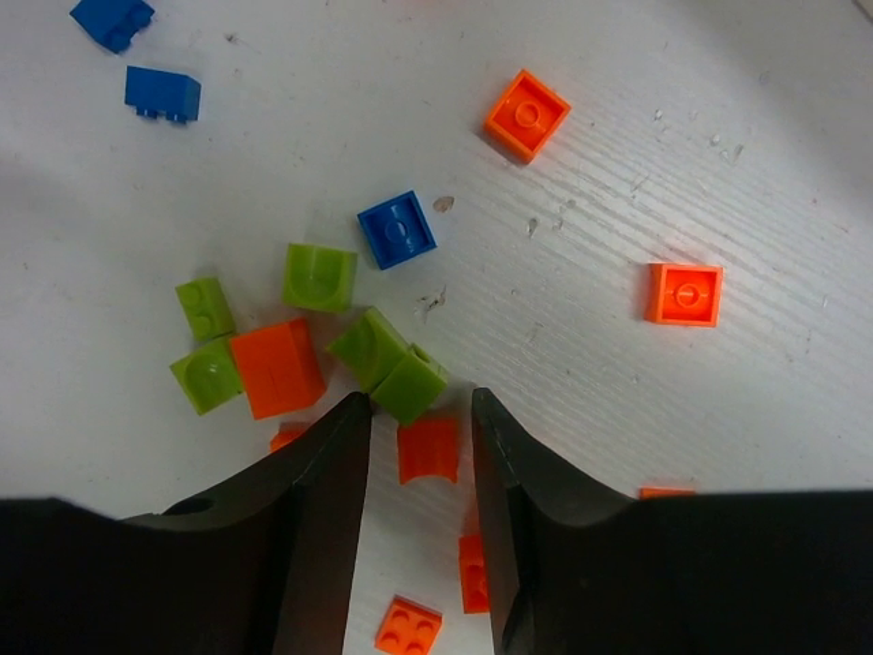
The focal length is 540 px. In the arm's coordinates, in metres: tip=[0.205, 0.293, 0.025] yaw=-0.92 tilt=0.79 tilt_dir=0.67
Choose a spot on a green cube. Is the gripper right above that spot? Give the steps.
Green cube: at (408, 382)
Going straight down, the gripper lands at: (420, 401)
Error right in the image: about -0.002 m
Error up in the image: about 0.007 m
Image right, in the arm's axes = (cos(yaw), sin(yaw)) = (cos(-0.92), sin(-0.92)) = (0.606, -0.796)
Image up, in the arm's axes = (-sin(yaw), cos(yaw)) = (0.796, 0.606)
Move = error right * image right + error up * image up = -0.002 * (0.606, -0.796) + 0.007 * (0.796, 0.606) = (0.004, 0.006) m
Goal = tip + move = (0.205, 0.293) + (0.004, 0.006) = (0.209, 0.299) m
Distance to move = sqrt(0.004^2 + 0.006^2) = 0.007 m
Lined up (within 0.02 m)? 0.007 < 0.02, so yes
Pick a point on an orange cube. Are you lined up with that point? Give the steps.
Orange cube: at (430, 449)
Going straight down, the gripper lands at: (420, 401)
Error right in the image: about 0.003 m
Error up in the image: about -0.013 m
Image right, in the arm's axes = (cos(yaw), sin(yaw)) = (cos(-0.92), sin(-0.92)) = (0.606, -0.796)
Image up, in the arm's axes = (-sin(yaw), cos(yaw)) = (0.796, 0.606)
Move = error right * image right + error up * image up = 0.003 * (0.606, -0.796) + (-0.013) * (0.796, 0.606) = (-0.009, -0.010) m
Goal = tip + move = (0.205, 0.293) + (-0.009, -0.010) = (0.196, 0.283) m
Distance to move = sqrt((-0.009)^2 + (-0.010)^2) = 0.013 m
Lined up (within 0.02 m)? 0.013 < 0.02, so yes
